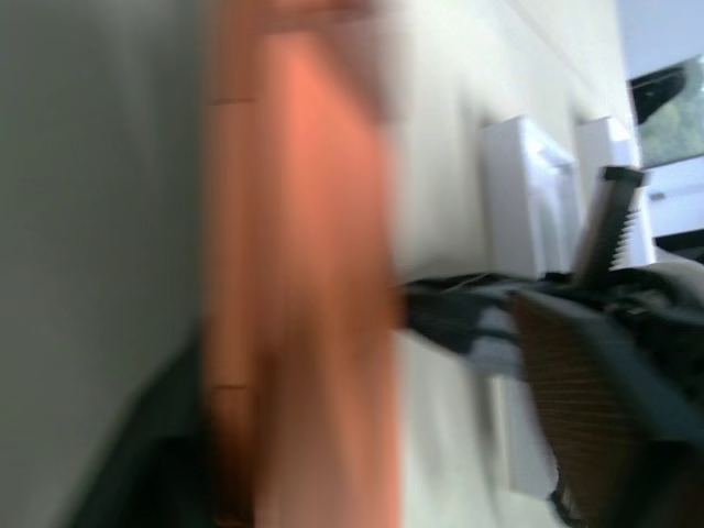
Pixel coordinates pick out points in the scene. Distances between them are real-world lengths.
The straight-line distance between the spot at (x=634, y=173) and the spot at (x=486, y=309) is 7.8 cm.
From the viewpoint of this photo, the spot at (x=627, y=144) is 43.7 cm away.
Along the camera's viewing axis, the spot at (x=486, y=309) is 14.4 cm out.
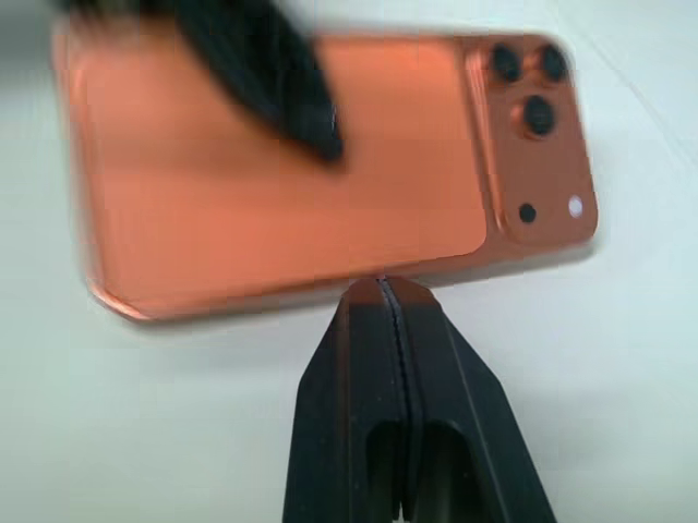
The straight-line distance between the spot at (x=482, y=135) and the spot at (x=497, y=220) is 2.9 cm.
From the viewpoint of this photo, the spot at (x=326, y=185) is 12.2 cm away.
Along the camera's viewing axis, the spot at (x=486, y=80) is 14.4 cm out.
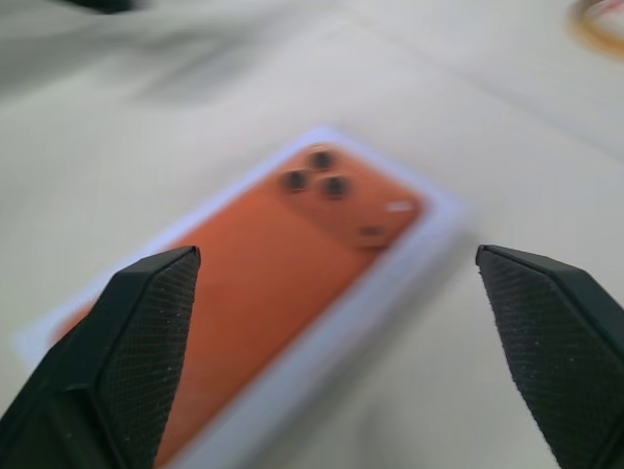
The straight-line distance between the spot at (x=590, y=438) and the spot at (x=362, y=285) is 11.1 cm.
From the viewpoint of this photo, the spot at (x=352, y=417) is 15.4 cm away.
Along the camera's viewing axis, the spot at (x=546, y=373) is 7.7 cm out.
